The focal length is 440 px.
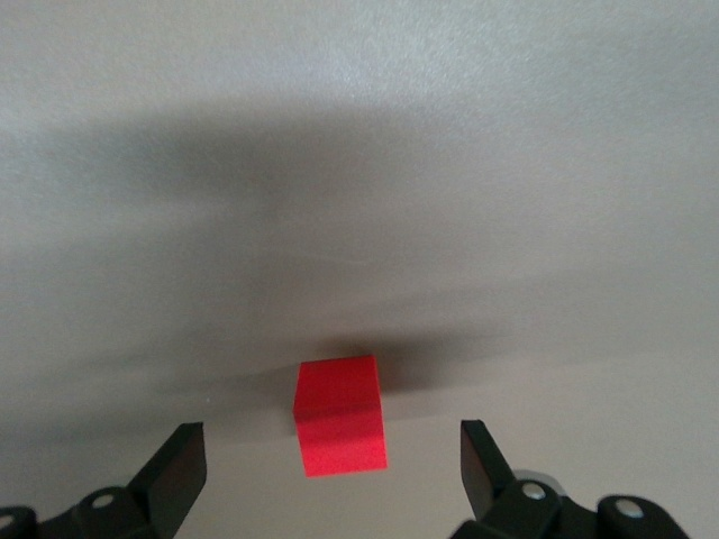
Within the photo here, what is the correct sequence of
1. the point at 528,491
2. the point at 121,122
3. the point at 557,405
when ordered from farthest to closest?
the point at 557,405 → the point at 121,122 → the point at 528,491

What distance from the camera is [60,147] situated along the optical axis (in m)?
0.17

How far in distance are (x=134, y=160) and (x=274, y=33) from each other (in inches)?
2.84

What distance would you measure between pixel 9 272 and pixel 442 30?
0.20m

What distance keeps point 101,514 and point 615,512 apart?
0.12 m

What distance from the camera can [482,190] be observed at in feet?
0.58

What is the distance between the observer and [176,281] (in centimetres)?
18.5

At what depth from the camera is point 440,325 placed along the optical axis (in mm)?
197

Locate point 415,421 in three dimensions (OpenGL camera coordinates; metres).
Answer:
(0.026, -0.075, -0.215)

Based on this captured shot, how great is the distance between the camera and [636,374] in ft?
0.69

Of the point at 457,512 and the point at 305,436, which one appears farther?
the point at 457,512

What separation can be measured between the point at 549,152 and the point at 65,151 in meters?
0.19

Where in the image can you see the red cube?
(339,416)

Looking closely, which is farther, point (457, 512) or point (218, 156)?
point (457, 512)

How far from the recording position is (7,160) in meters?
0.17

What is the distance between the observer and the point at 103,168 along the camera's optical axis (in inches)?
6.61

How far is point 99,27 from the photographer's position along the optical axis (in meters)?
0.15

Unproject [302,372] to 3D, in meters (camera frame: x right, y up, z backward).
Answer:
(-0.027, -0.045, -0.195)
